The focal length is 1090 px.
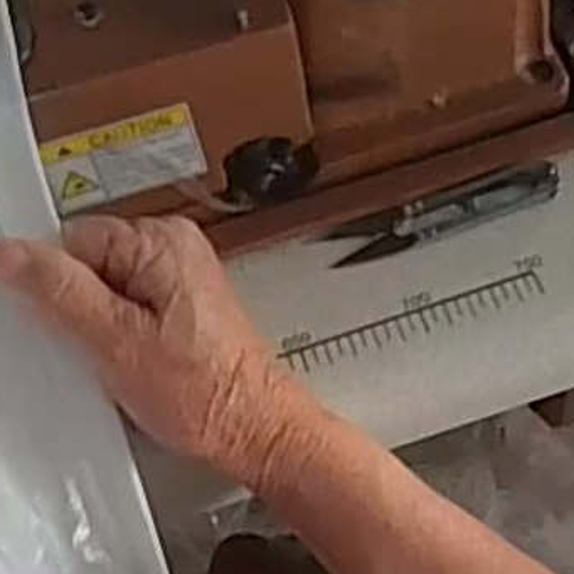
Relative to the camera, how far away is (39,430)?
0.396 metres

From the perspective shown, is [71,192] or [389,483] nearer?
[389,483]

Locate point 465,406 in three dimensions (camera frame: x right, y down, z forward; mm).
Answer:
(74, 49, 444)

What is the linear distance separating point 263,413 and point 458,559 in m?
0.083

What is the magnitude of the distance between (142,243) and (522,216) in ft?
0.553

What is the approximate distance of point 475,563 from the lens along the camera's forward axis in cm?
35.0

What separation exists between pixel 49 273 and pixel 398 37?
0.175m

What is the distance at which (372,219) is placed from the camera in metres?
0.473

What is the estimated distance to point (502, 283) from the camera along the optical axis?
446 millimetres

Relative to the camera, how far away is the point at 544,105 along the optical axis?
487mm

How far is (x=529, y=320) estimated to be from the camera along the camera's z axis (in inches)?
17.27

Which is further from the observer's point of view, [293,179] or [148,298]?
[293,179]

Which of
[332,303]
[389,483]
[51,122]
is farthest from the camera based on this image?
[332,303]

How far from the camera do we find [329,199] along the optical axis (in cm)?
48.3

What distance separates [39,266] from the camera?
15.07 inches

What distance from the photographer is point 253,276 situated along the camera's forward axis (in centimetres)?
46.5

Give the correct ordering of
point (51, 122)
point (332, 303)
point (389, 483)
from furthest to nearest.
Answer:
point (332, 303) → point (51, 122) → point (389, 483)

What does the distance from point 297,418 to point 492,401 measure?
106 mm

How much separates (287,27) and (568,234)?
145 millimetres

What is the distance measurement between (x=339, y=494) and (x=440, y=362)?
9.3 cm

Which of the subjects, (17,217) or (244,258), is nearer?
(17,217)

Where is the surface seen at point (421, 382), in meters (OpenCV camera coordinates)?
(0.054, 0.039, 0.437)

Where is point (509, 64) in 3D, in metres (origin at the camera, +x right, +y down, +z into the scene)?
(0.098, -0.098, 0.481)
